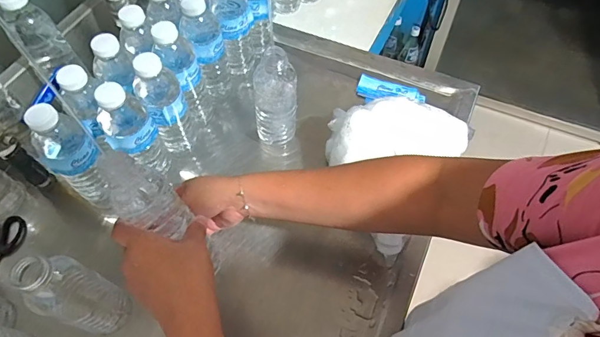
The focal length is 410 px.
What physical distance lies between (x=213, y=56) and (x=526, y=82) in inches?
72.53

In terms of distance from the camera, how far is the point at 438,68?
1.979 m

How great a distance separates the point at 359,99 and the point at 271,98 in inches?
7.69

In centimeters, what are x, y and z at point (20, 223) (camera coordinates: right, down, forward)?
(-38.6, 7.6, 56.1)

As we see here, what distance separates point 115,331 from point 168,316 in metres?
0.211

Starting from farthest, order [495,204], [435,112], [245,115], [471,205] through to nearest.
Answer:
[245,115] → [435,112] → [471,205] → [495,204]

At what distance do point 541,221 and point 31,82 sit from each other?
680 mm

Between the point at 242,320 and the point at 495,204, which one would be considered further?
the point at 242,320

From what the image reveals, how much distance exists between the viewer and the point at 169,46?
0.518 metres

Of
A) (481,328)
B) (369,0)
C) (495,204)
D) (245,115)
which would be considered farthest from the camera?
(369,0)

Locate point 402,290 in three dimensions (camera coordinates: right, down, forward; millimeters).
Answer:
(127, 152, 505)

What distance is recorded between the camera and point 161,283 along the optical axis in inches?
13.69

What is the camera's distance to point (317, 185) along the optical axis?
433 mm

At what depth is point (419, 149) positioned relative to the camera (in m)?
0.541

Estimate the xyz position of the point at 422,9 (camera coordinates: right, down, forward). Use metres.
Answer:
(0.453, -0.589, 1.504)

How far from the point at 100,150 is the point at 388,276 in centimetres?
39.6

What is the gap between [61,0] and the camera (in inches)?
25.98

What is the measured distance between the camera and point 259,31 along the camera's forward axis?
68.1 cm

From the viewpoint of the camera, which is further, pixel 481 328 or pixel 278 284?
pixel 278 284

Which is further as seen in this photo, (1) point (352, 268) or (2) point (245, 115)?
(2) point (245, 115)

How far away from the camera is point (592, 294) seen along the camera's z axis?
22.9cm

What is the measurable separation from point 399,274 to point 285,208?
0.181 metres

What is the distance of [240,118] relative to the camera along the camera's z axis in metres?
0.704
